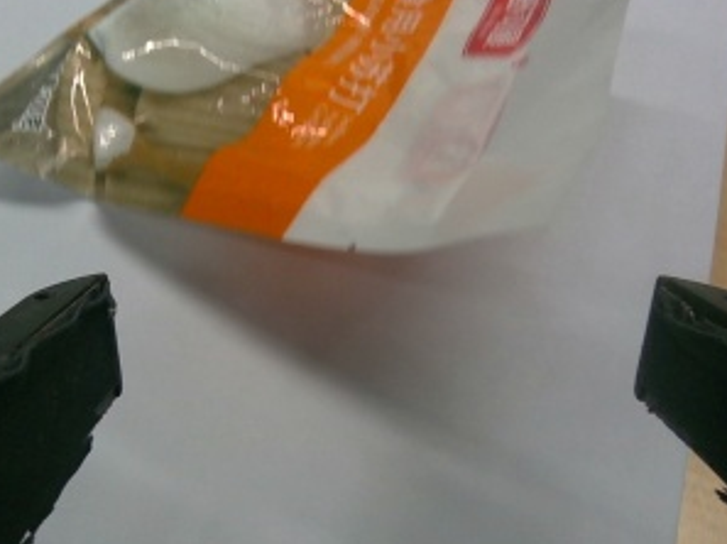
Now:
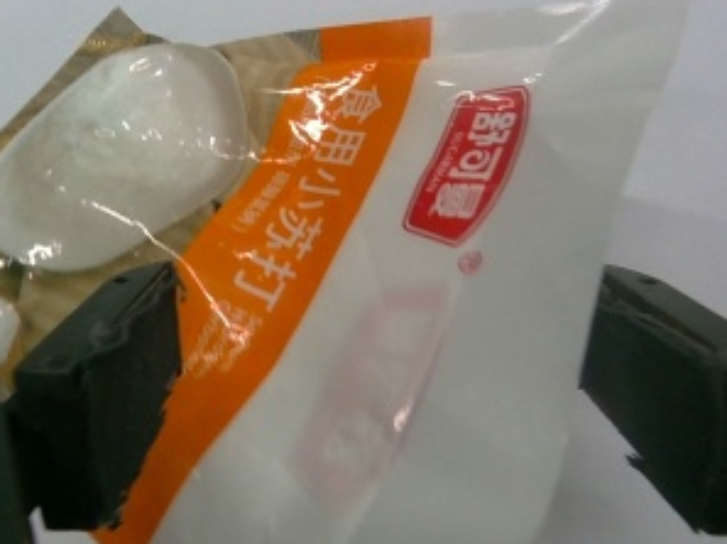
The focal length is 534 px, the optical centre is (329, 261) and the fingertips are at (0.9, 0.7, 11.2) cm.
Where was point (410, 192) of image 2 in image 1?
[465, 39]
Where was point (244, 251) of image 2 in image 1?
[333, 80]
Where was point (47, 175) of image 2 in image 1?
[161, 26]
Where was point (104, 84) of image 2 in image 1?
out of view
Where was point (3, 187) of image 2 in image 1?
[122, 33]
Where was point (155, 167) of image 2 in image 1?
[251, 27]
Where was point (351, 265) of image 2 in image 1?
[423, 81]
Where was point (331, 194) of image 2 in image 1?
[399, 46]
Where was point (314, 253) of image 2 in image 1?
[390, 80]
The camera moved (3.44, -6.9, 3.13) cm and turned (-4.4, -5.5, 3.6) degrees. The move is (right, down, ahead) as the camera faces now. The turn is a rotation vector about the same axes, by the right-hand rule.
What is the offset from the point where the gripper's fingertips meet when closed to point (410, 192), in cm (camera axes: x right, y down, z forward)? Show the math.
Match in image 1: (465, 39)
Lens distortion: small
Corrected for the turn = (465, 39) rotated by (4.4, 5.5, -3.6) degrees = (511, -29)
Disparity in y = -29 - 192 = -221 px
Pixels from centre = -29 - 261 = -290 px
Depth = (focal length × move down - pixels from centre × move ahead) / disparity = (534 × (-6.9) - (-290) × 3.13) / (-221) = (-3684.6 - (-907.7)) / (-221) = -2776.9 / (-221) = 12.6 cm
Right of the camera = (x - centre x) × depth / focal length = (410 - 329) × 12.6 / 534 = 1.9 cm
Down from the camera = (y - centre y) × depth / focal length = (192 - 261) × 12.6 / 534 = -1.6 cm
From the fingertips = (right, down, depth) - fingertips = (1.9, -1.6, 12.6) - (0.9, 0.7, 11.2) = (1.0, -2.3, 1.4) cm
Between the fingers? no
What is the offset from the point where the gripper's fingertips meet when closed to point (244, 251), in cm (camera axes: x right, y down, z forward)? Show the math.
Match in image 1: (333, 80)
Lens distortion: small
Corrected for the turn = (333, 80) rotated by (4.4, 5.5, -3.6) degrees = (372, 31)
Disparity in y = 31 - 251 = -220 px
Pixels from centre = 31 - 261 = -230 px
Depth = (focal length × move down - pixels from centre × move ahead) / disparity = (534 × (-6.9) - (-230) × 3.13) / (-220) = (-3684.6 - (-719.9)) / (-220) = -2964.7 / (-220) = 13.5 cm
Right of the camera = (x - centre x) × depth / focal length = (244 - 329) × 13.5 / 534 = -2.1 cm
Down from the camera = (y - centre y) × depth / focal length = (251 - 261) × 13.5 / 534 = -0.3 cm
From the fingertips = (right, down, depth) - fingertips = (-2.1, -0.3, 13.5) - (0.9, 0.7, 11.2) = (-3.0, -1.0, 2.3) cm
Between the fingers? no
